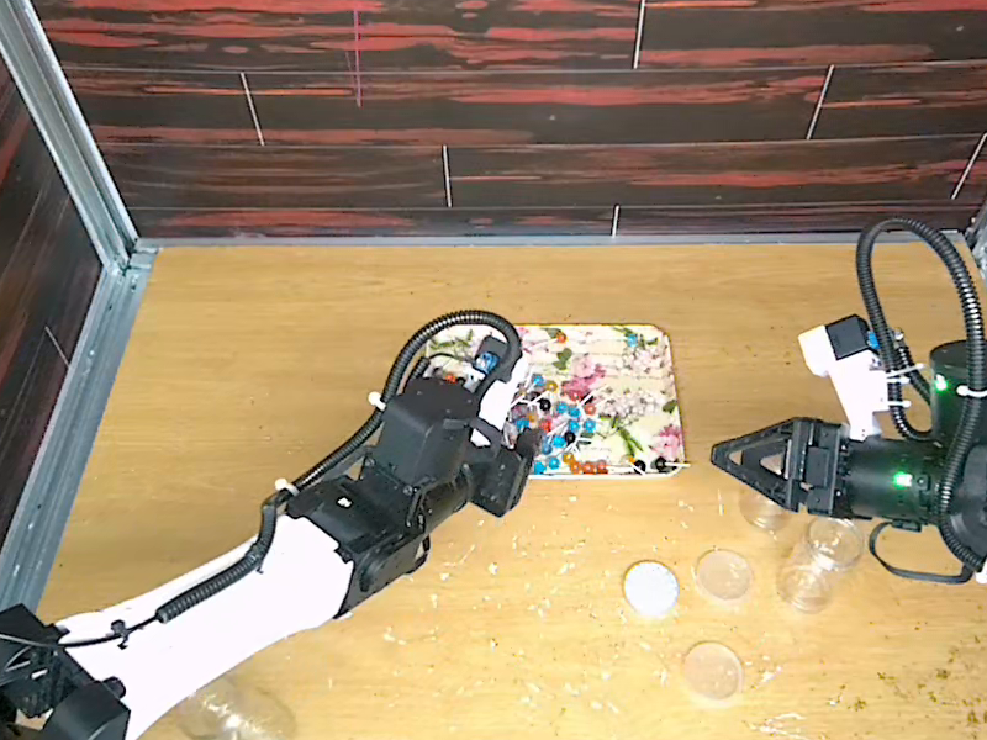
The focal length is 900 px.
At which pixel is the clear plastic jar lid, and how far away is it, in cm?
(723, 576), 92.6 cm
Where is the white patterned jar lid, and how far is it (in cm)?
(652, 591), 90.7 cm
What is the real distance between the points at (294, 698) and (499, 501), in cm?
30.0
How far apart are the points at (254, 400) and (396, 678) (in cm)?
37.6
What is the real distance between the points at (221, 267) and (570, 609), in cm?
65.3
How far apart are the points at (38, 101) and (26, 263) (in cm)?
18.8
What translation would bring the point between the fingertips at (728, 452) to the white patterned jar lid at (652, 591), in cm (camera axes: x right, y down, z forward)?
-3.1, 16.5, 18.7
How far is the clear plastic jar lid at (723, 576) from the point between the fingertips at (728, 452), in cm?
26.2
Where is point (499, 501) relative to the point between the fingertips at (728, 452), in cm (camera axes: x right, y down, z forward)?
-18.3, 4.7, 4.0
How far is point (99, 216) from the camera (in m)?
1.188
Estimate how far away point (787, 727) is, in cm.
83.5
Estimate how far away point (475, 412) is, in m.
0.655
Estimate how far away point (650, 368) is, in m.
1.086
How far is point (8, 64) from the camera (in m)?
0.998
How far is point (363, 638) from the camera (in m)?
0.890
